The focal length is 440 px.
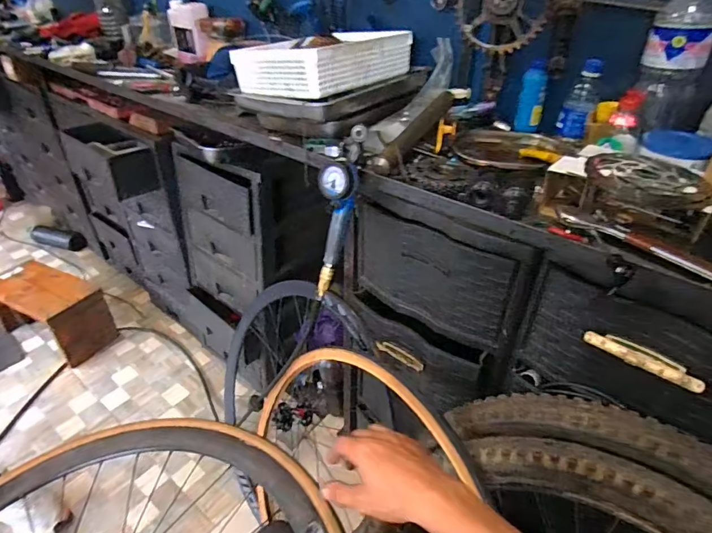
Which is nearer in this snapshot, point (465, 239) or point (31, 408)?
point (465, 239)

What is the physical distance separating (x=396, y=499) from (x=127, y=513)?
3.401 feet

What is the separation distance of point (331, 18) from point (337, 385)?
3.169 ft

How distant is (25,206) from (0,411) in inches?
54.58

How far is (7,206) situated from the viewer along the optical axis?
2304mm

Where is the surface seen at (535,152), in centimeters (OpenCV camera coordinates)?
(33.1, -21.0, 81.3)

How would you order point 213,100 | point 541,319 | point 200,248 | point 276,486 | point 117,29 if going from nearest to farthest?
point 276,486 → point 541,319 → point 213,100 → point 200,248 → point 117,29

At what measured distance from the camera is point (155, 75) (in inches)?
51.38

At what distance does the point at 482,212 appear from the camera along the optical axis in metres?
0.663

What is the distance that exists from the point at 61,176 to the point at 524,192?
76.99 inches

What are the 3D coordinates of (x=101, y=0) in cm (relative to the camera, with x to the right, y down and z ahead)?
(-91.0, -95.2, 158.0)

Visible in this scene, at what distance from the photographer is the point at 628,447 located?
57.2cm

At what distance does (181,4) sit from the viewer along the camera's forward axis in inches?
52.04

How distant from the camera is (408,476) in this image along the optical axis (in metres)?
0.435

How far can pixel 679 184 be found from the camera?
594mm

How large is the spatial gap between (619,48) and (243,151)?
0.775 meters

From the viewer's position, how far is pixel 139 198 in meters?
1.420

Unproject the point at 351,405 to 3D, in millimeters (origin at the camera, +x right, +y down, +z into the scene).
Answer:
(-13, 368, 1166)

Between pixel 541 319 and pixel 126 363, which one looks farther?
pixel 126 363

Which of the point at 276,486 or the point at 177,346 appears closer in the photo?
the point at 276,486

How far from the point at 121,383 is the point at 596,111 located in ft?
5.004

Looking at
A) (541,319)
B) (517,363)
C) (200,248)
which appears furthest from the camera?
(200,248)

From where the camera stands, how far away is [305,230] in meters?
1.183
